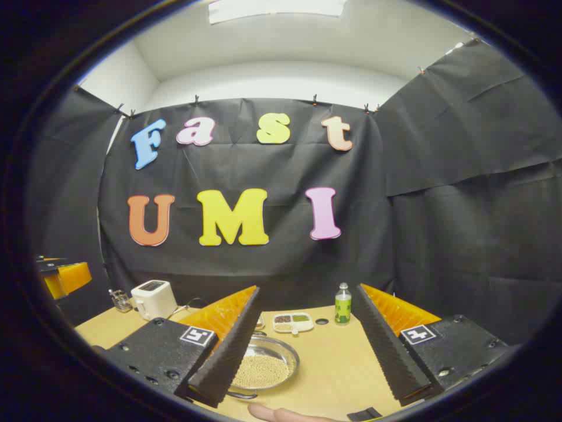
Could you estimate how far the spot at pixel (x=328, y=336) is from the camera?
~0.523 m
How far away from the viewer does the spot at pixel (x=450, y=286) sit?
~0.479 m
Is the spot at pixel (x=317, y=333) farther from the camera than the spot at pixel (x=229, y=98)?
no
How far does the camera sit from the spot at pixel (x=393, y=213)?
~0.933 m
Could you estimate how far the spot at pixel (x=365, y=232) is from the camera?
~0.957 m
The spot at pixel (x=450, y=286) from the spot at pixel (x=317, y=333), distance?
~0.598 m
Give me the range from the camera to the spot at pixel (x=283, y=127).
~1.058 m
